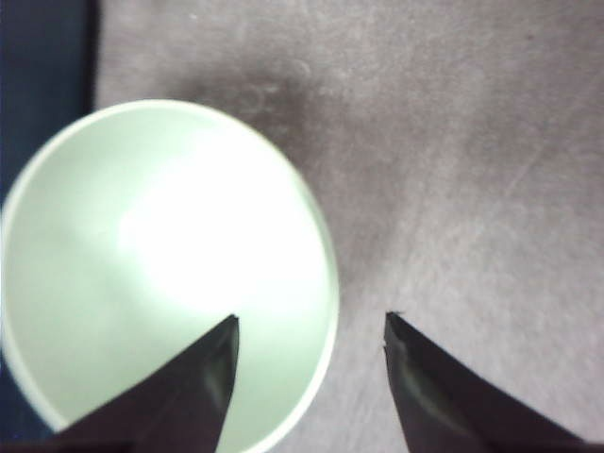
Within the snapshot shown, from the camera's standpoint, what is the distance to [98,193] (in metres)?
0.19

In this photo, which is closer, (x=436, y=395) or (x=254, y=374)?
(x=436, y=395)

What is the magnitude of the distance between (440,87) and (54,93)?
18.7cm

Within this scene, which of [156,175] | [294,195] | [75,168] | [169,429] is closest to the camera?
[169,429]

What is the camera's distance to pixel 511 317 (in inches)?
7.33

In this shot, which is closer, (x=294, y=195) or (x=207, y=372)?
(x=207, y=372)

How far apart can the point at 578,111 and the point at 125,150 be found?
188mm

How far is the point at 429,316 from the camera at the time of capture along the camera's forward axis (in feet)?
0.63

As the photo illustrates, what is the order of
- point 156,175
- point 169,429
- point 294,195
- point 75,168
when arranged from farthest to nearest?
point 156,175, point 75,168, point 294,195, point 169,429

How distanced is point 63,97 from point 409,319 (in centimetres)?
19.9

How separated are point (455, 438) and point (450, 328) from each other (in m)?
0.12

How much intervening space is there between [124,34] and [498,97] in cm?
17.9

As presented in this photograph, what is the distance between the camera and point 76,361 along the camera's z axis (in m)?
0.19

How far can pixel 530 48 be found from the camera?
17.9 cm

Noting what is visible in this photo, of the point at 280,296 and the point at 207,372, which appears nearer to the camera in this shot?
the point at 207,372

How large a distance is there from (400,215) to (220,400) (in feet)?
0.39

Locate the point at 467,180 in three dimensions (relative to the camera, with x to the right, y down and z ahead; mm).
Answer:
(69, -19, 186)

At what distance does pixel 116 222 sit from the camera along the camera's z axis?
20.6 centimetres

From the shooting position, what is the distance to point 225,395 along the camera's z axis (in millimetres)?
108

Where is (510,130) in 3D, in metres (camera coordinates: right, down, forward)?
(0.085, -0.040, 0.182)

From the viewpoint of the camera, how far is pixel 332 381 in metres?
0.20

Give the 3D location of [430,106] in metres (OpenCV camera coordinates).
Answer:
(0.053, -0.052, 0.187)

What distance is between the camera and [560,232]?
18.1cm
